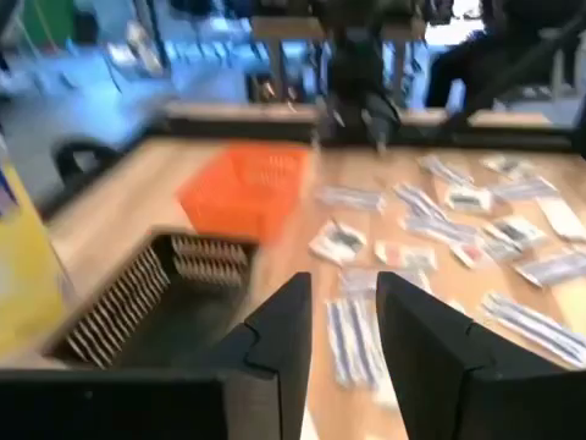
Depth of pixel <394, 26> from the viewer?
438 mm.

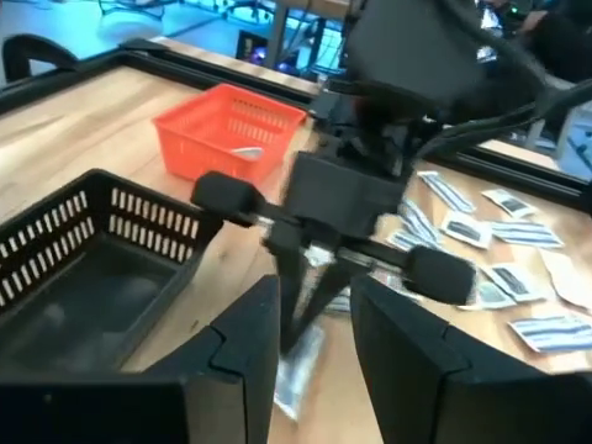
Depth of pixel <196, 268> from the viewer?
312 mm.

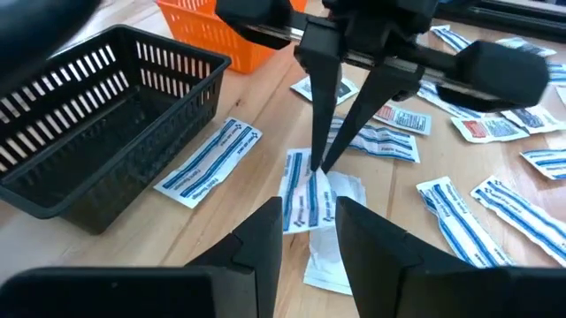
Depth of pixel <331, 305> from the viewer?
160 mm.

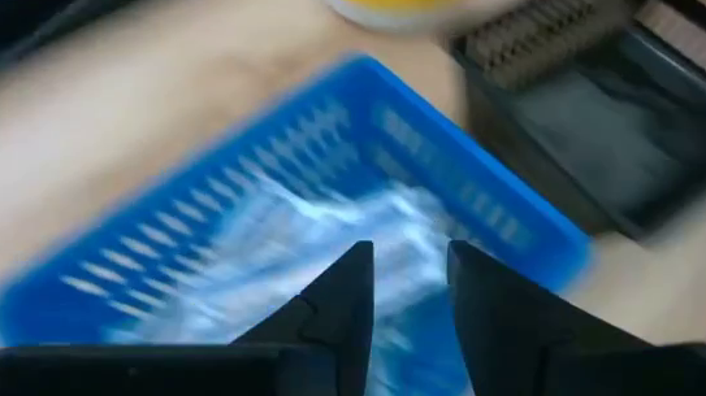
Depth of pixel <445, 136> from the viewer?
154 mm.

